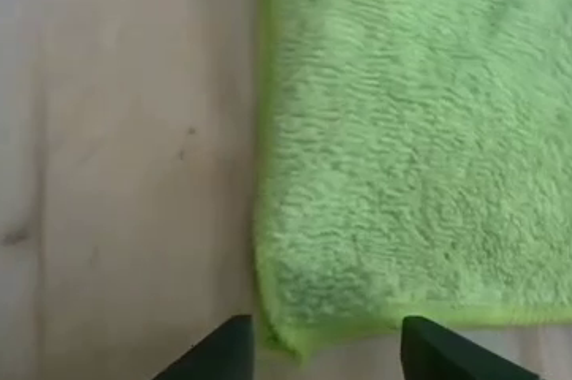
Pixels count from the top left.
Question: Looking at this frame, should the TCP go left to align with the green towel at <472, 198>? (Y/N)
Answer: N

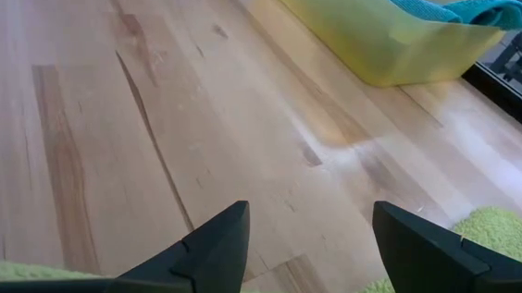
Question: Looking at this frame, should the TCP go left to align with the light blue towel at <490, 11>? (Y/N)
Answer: N

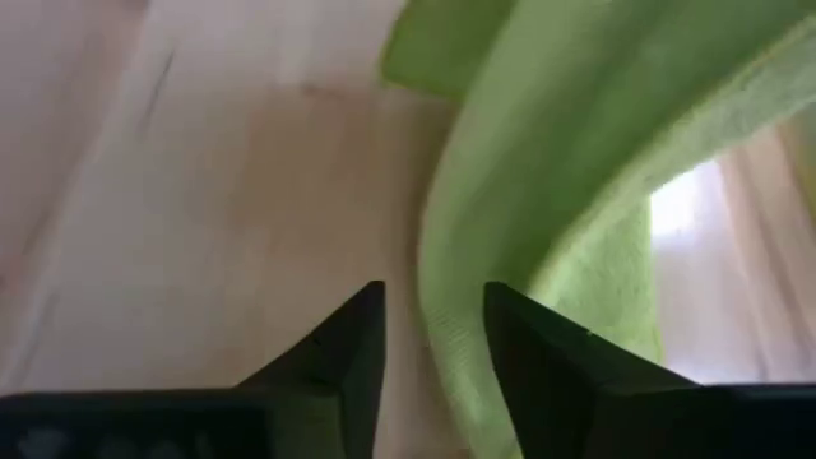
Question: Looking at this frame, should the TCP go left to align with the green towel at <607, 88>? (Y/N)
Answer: N

